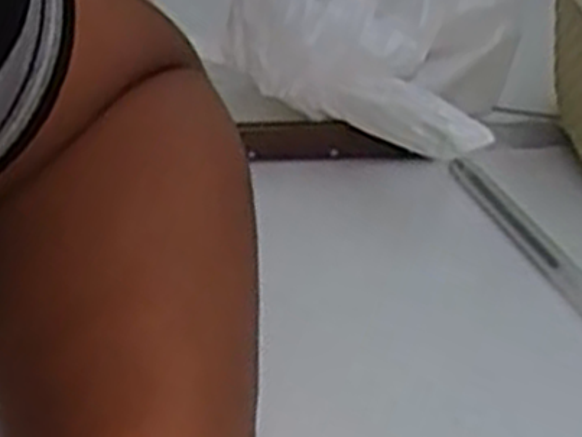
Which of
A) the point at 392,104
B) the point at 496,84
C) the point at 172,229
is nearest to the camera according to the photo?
the point at 172,229

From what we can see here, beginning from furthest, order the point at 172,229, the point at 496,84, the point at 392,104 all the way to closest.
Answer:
the point at 496,84, the point at 392,104, the point at 172,229

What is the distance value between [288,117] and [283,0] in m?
0.052

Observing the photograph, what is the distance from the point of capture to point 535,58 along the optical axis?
0.628 meters

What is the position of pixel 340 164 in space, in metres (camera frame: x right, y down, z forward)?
(0.020, -0.023, 0.474)

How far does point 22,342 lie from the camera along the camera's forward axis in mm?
313

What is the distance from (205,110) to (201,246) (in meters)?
0.071

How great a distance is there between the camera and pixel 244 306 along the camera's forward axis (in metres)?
0.318

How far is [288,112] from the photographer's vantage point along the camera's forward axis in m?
0.465

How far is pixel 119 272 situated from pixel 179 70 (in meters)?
0.100

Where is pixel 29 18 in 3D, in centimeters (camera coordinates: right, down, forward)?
(-7.1, -5.4, 30.1)

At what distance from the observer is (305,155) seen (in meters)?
0.480

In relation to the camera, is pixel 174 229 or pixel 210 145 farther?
pixel 210 145

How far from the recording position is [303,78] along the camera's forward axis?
448mm

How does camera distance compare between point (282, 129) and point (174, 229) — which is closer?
point (174, 229)

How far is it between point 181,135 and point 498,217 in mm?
144

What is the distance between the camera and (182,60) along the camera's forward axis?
15.02 inches

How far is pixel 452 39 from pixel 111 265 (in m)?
0.227

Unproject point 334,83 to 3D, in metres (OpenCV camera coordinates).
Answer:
(0.017, -0.053, 0.443)

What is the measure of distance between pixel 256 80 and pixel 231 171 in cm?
11.2

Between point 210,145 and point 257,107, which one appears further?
point 257,107

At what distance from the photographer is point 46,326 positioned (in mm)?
306

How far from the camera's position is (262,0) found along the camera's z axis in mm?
445
